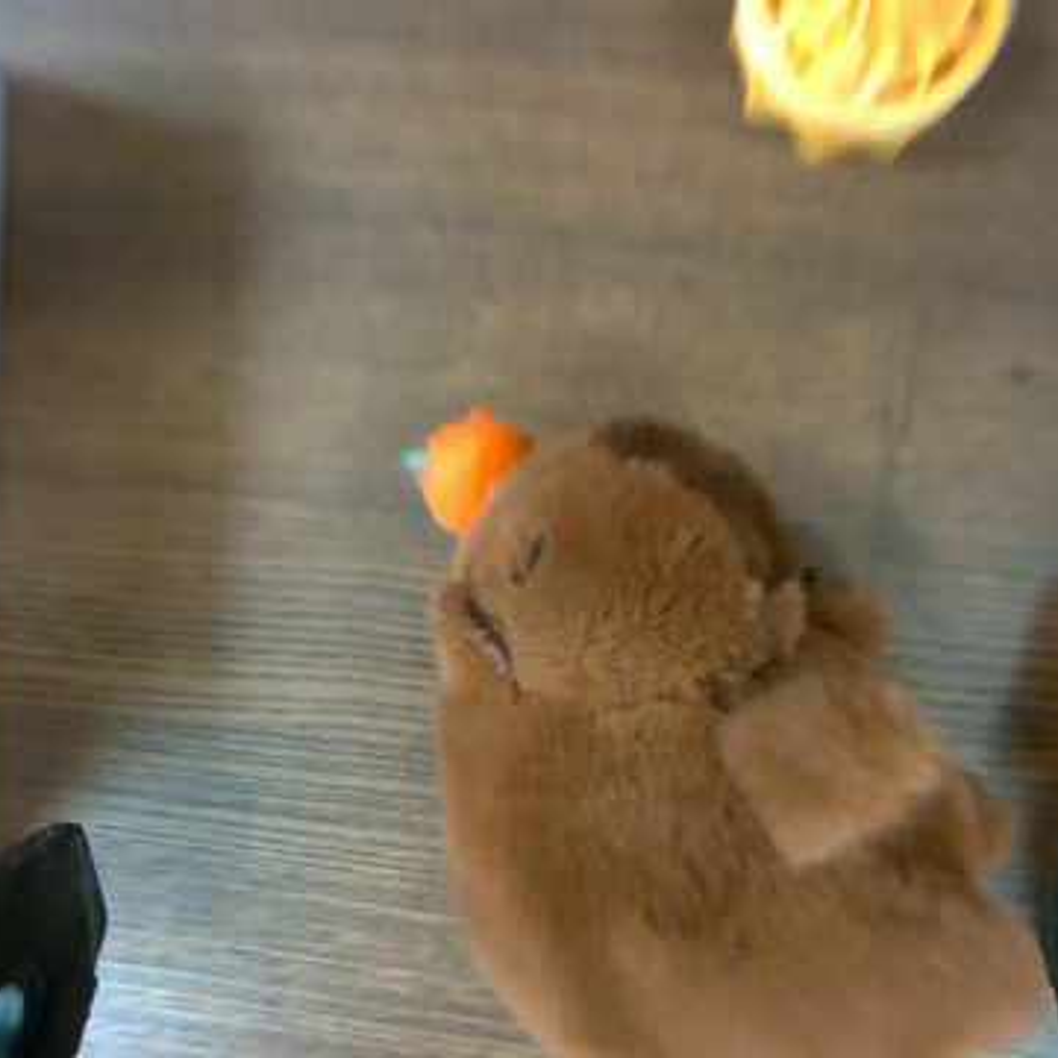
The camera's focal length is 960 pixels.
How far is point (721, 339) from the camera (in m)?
0.208
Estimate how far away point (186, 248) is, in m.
0.212
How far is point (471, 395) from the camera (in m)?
0.210
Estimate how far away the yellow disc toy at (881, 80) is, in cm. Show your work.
True size ≈ 4.4 cm
Opposite edges: (745, 80), (977, 80)
Apparent size = 977 - 745 = 232 px
Distance = focal length * true size / apparent size = 960 * 4.4 / 232 = 18.2 cm
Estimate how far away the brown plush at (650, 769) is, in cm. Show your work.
True size ≈ 7.2 cm
Opposite edges: (448, 813), (919, 711)
Apparent size = sqrt((919 - 448)^2 + (813 - 711)^2) = 482 px
Distance = focal length * true size / apparent size = 960 * 7.2 / 482 = 14.3 cm
